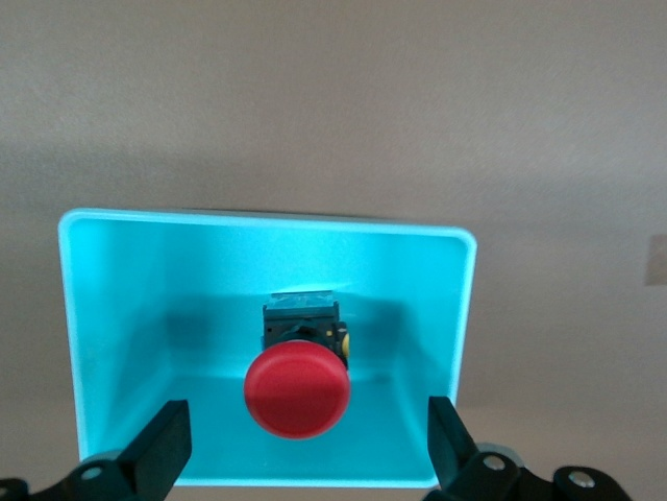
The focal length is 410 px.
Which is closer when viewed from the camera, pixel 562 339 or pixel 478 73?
pixel 478 73

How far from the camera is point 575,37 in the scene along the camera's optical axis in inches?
7.77

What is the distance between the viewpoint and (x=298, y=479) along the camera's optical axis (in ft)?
0.541

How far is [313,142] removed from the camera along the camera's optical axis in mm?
202

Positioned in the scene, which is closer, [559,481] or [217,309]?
[559,481]

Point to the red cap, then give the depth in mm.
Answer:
[297, 391], 145 mm

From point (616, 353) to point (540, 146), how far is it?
0.429 feet

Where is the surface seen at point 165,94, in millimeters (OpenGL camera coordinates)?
(-83, 78, -194)

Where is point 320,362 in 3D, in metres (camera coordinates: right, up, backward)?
(-0.006, -0.038, -0.145)

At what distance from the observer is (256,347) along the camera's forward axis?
0.224 meters

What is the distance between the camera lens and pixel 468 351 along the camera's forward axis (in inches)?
9.05

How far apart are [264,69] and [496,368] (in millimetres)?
205

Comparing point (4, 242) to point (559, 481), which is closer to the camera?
point (559, 481)

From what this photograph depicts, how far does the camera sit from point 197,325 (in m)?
0.219

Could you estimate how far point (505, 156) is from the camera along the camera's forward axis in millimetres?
208

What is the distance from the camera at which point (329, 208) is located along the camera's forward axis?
0.210 m

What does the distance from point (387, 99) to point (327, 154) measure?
40 millimetres

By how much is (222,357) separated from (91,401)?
0.077 m
